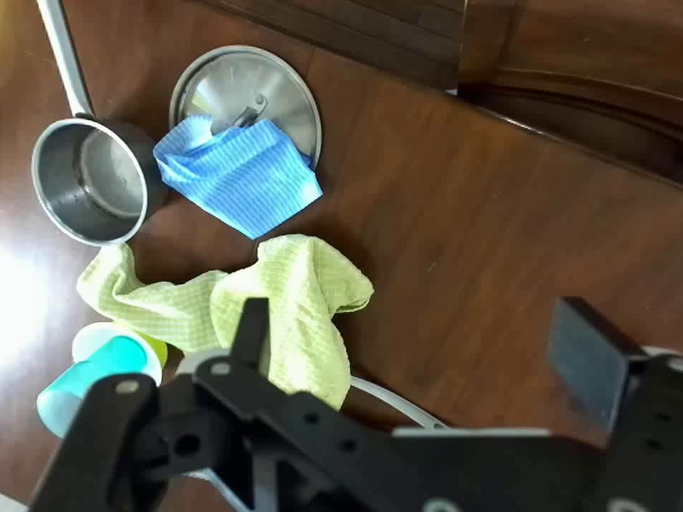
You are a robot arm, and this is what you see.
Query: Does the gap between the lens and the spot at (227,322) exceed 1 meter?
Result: no
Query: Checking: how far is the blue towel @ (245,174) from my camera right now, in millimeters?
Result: Looks like 588 millimeters.
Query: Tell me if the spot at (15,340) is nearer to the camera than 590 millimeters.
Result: no
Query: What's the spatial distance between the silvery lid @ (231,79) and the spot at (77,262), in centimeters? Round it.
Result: About 36 centimeters, straight-line.
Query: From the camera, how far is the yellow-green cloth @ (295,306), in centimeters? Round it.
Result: Roughly 61 centimeters.
